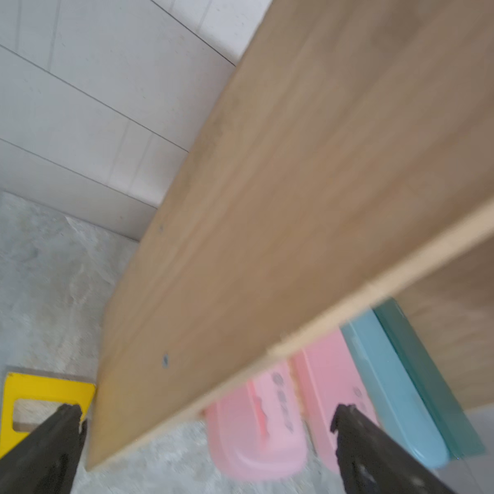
<question>How far ahead of your fingertips is the pink case near (255, 424), counting only the way the gripper faces in cm?</question>
<answer>5.3</answer>
<question>What's the fingertip-to-target distance if the target is the yellow block near (24, 386) in cm?</question>
<answer>30.5</answer>
<question>In the left-right direction, how far is the pink case near (255, 424) from the fingers in cm?</question>
<answer>3.0 right</answer>
